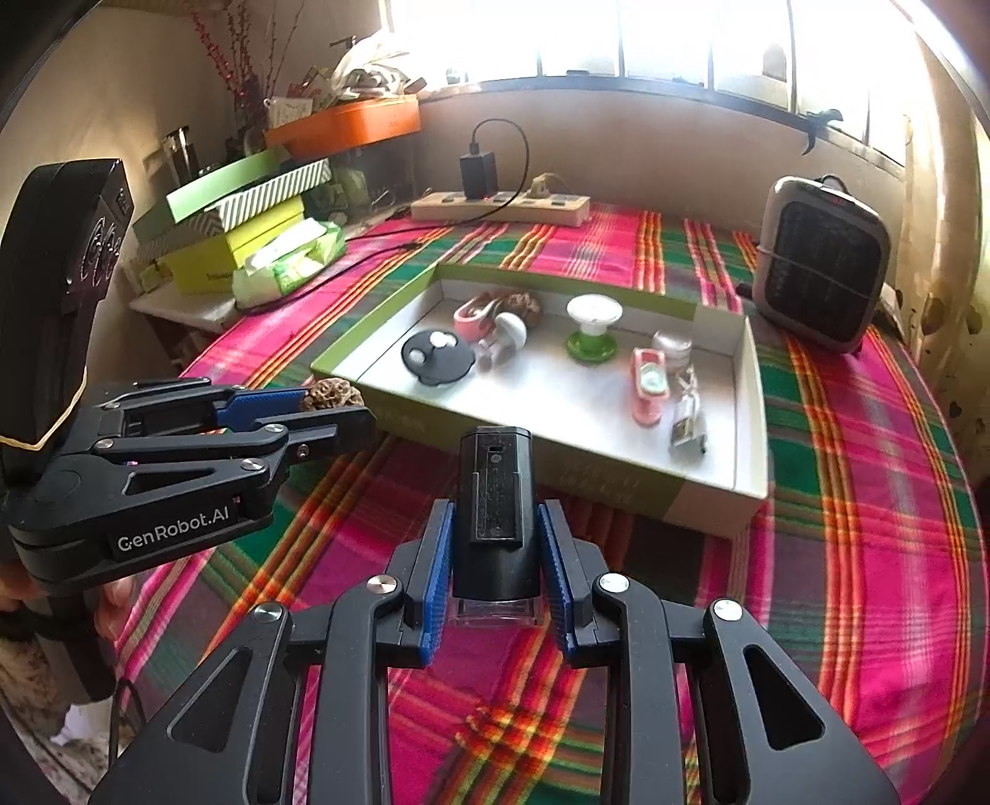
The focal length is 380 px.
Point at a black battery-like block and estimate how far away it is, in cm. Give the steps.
Position in the image: (494, 496)
Endpoints: (455, 514), (534, 514)
Size in pixels = 534 - 455 = 79 px
Physical size ~ 2.3 cm
Depth = focal length * physical size / size in pixels = 380 * 2.3 / 79 = 11.1 cm
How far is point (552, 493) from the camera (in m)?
0.18
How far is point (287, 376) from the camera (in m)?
0.27
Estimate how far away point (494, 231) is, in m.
0.44
